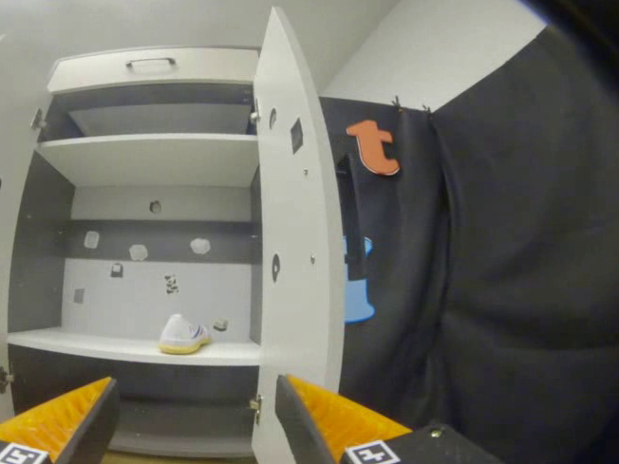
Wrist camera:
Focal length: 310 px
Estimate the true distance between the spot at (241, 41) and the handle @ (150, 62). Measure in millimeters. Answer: Roughly 1649 mm.
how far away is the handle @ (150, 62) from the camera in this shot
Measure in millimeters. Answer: Roughly 576 mm.
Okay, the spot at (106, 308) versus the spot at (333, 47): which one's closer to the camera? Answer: The spot at (106, 308).
